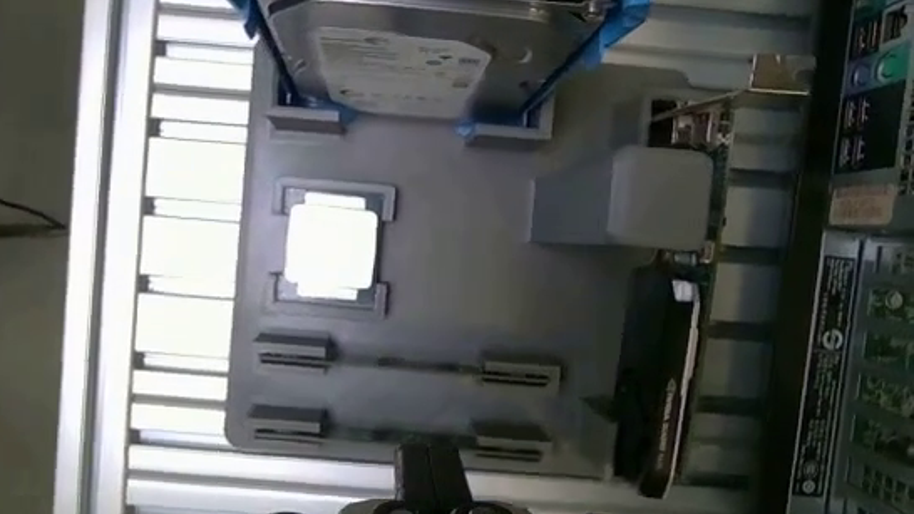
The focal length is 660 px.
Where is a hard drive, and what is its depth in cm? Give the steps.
Position in the image: (417, 24)
Endpoints: (231, 1), (610, 44)
Apparent span = sqrt((610 - 231)^2 + (44 - 1)^2) = 381 px
True span ≈ 11.2 cm
Distance = focal length * true span / apparent span = 660 * 11.2 / 381 = 19.4 cm
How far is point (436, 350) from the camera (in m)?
0.327
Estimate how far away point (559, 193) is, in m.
0.268
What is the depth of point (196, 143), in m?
0.333
